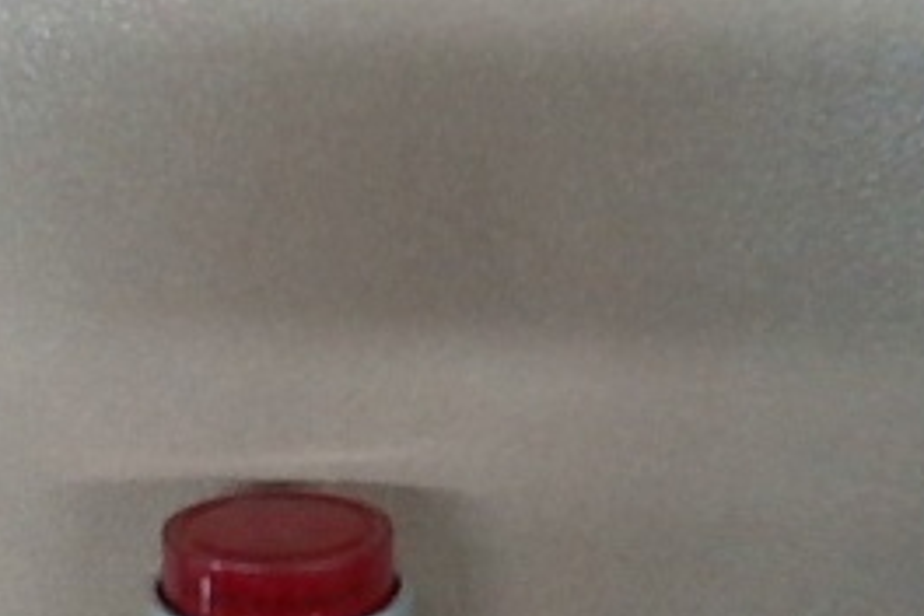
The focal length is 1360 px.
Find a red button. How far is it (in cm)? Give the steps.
Pixel: (257, 558)
Edges: (162, 561), (393, 561)
Apparent span = 393 − 162 = 231 px
Physical span ≈ 2.2 cm
Distance = focal length × physical span / apparent span = 1360 × 2.2 / 231 = 13.0 cm
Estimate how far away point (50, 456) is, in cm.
15.0
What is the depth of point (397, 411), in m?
0.15
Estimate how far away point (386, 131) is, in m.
0.14
